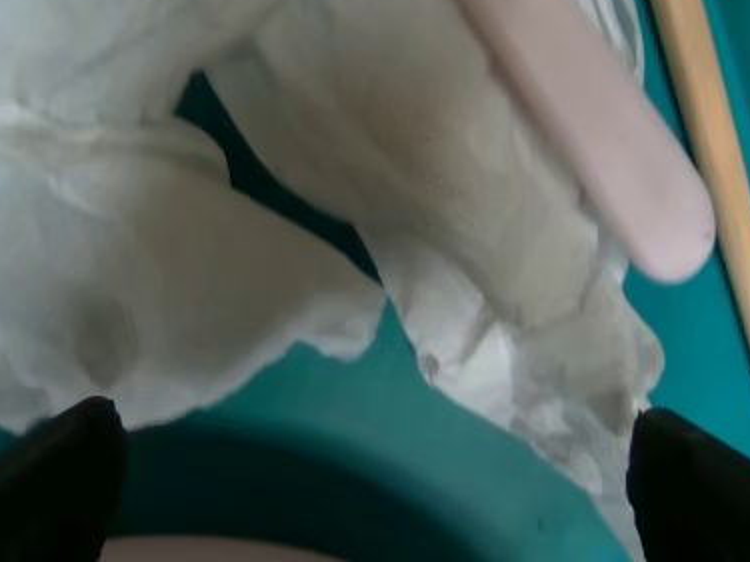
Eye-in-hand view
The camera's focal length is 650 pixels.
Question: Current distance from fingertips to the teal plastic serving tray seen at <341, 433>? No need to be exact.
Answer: 3 centimetres

